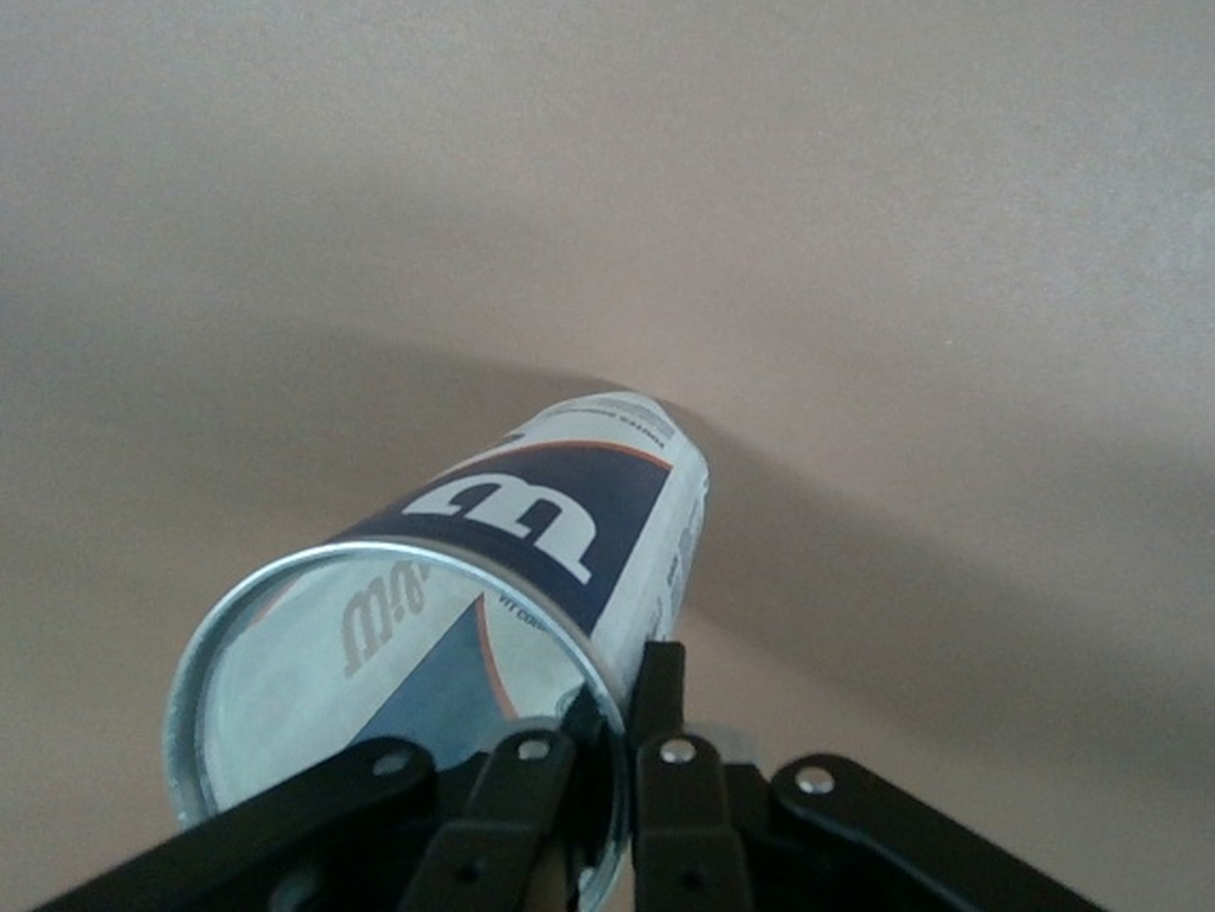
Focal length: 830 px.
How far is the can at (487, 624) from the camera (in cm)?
14.3
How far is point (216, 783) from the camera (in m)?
0.143
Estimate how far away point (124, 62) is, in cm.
31.0
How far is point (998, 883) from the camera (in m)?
0.091
